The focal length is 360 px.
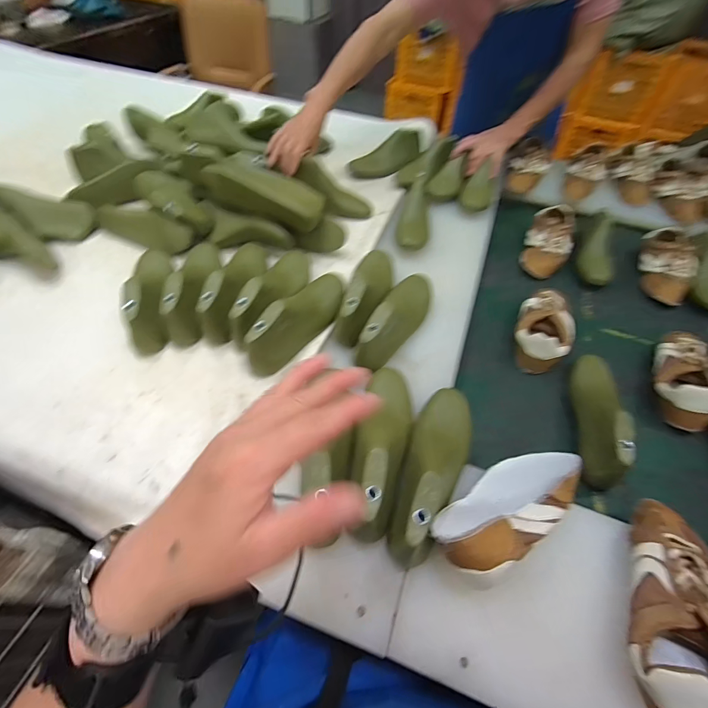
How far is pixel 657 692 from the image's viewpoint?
13.31 inches

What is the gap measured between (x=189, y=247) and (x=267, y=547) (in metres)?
0.732

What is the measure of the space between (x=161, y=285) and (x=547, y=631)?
2.351ft

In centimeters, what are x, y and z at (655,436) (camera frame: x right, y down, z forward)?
(52.3, 14.4, 62.1)

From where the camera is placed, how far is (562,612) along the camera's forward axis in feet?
1.360

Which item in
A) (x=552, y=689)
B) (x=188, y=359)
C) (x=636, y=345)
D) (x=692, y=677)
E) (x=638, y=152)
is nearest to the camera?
(x=692, y=677)

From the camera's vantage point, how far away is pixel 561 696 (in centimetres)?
37.4

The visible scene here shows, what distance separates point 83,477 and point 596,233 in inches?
43.72

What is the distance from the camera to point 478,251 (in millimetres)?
816

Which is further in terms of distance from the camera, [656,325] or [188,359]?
[656,325]

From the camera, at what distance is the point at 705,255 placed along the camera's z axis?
80.8 cm

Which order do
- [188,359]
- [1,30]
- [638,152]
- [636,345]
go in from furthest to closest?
[1,30] → [638,152] → [636,345] → [188,359]

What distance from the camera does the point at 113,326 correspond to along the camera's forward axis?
2.098ft

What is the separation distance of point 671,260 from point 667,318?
0.158 meters

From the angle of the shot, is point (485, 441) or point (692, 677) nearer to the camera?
point (692, 677)

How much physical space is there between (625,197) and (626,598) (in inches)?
44.22

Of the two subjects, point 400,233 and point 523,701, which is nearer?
point 523,701

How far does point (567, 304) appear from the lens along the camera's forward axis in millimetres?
762

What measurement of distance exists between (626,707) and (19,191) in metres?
1.284

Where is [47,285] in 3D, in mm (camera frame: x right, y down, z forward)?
(-601, -134, 704)

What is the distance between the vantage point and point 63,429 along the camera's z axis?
519 mm

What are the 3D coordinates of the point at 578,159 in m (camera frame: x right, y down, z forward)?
(0.635, -0.552, 1.016)

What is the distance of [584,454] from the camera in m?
0.556
